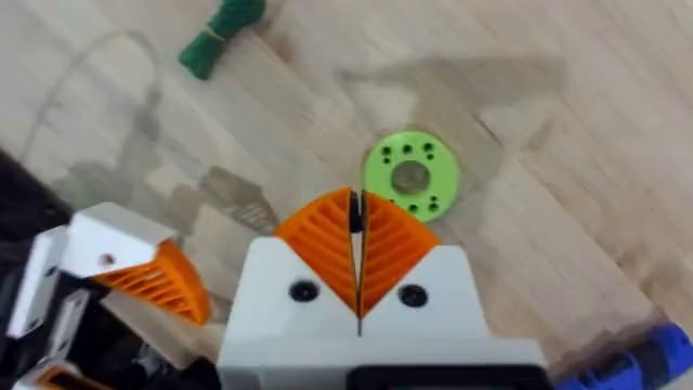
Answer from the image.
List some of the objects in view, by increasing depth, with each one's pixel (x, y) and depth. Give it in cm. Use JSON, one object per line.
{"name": "green string bundle", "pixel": [201, 54], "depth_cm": 36.2}
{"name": "green plastic disc", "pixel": [416, 171], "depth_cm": 38.4}

